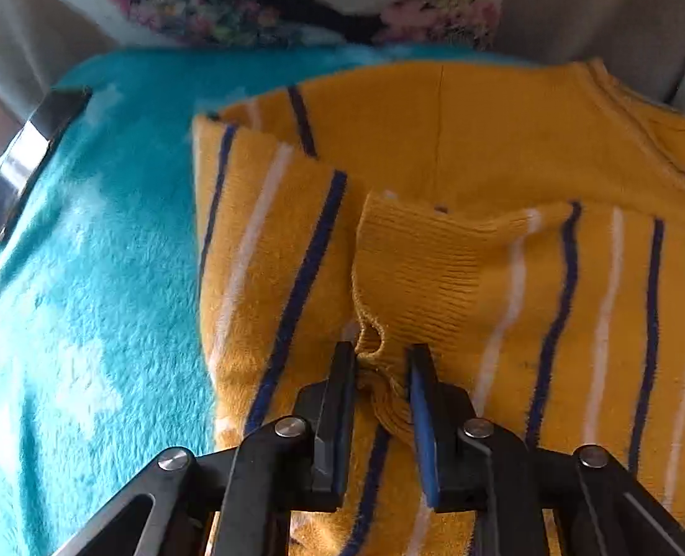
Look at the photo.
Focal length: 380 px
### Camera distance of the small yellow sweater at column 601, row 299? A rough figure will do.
14 centimeters, roughly.

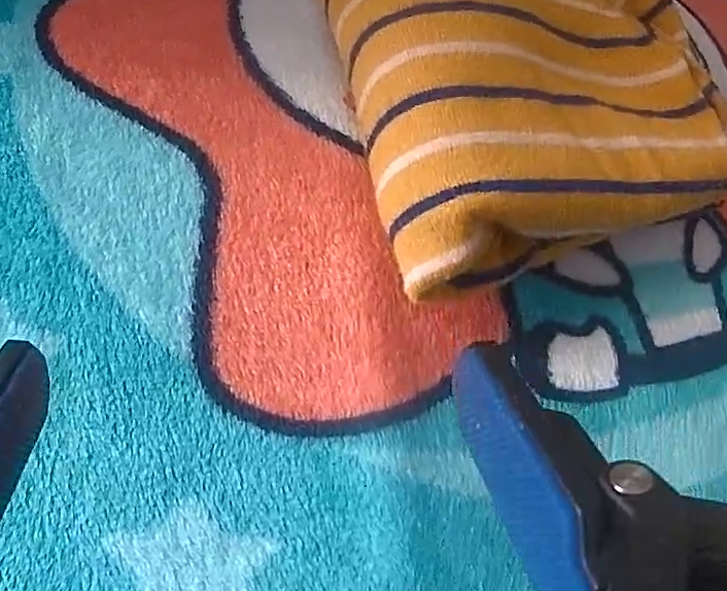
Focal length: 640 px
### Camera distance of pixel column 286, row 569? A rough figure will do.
22 centimeters, roughly.

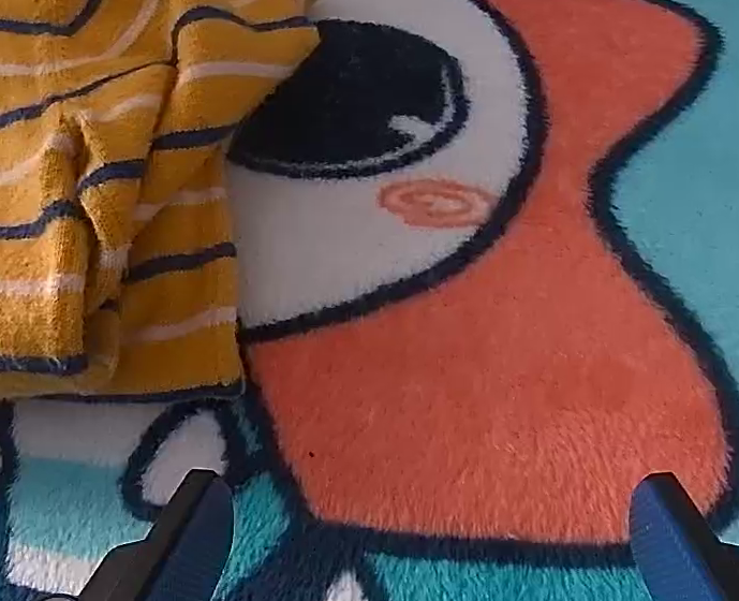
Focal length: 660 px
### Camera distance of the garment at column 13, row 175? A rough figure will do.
18 centimeters, roughly.

